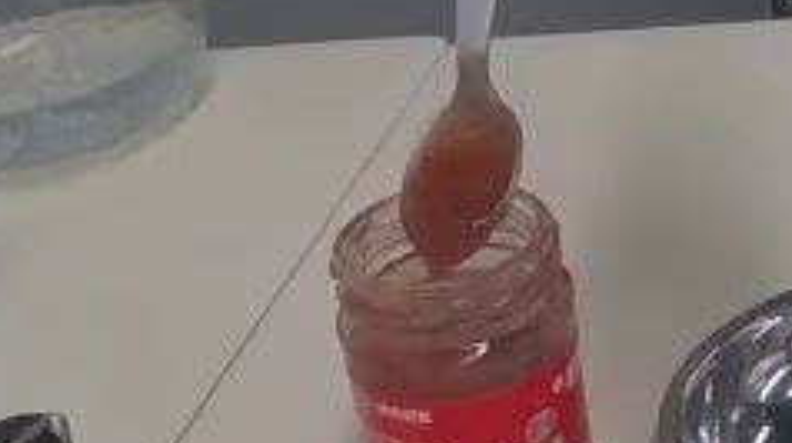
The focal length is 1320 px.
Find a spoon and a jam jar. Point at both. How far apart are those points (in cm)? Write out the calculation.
Spoon: at (460, 178), depth ≈ 28.5 cm
Jam jar: at (460, 354), depth ≈ 28.9 cm
Offset across the image ≈ 3.8 cm
Depth offset = 28.9 - 28.5 = 0.4 cm
Distance = sqrt(offset across the image^2 + depth offset^2) = sqrt(3.8^2 + 0.4^2) = 3.8 cm
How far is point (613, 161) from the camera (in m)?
0.495
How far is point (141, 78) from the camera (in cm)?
57.6
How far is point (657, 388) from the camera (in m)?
0.371
